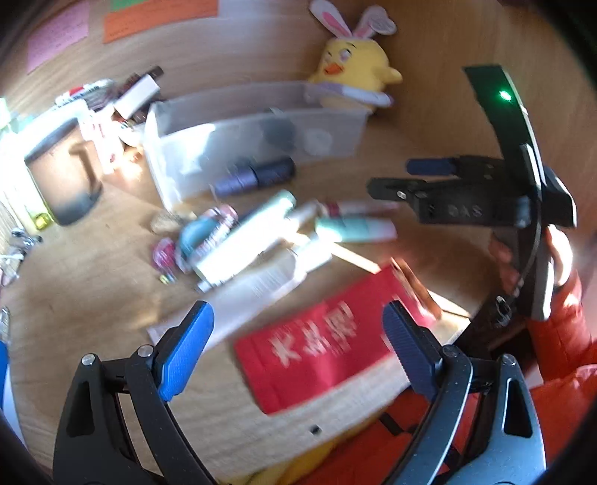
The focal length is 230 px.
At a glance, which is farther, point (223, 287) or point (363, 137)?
point (363, 137)

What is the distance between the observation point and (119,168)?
0.858ft

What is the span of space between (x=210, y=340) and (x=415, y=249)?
191 mm

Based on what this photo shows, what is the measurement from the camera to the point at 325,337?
137 mm

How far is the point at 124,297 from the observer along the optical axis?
0.145 m

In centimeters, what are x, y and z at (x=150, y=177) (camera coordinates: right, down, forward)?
(-19.4, -8.4, 24.7)

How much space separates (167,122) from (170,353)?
0.329 meters

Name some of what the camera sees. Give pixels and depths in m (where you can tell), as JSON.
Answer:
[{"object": "red packet", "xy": [317, 347], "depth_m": 0.133}, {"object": "blue tape roll", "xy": [198, 233], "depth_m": 0.175}, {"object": "clear plastic bin", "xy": [351, 131]}, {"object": "brown mug", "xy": [63, 179]}]

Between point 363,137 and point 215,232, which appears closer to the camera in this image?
point 215,232

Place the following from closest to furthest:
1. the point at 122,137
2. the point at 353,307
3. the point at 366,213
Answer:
the point at 353,307
the point at 366,213
the point at 122,137

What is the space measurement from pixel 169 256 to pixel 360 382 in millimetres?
170

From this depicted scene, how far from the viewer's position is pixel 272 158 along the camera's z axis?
24.1 centimetres

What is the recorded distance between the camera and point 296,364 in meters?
0.127

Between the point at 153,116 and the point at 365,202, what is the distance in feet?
0.871

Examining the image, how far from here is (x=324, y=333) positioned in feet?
0.454

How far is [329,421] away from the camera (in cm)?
10.7

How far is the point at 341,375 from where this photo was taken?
124mm

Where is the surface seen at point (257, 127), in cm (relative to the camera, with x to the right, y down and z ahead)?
(-3.9, -11.0, 20.0)
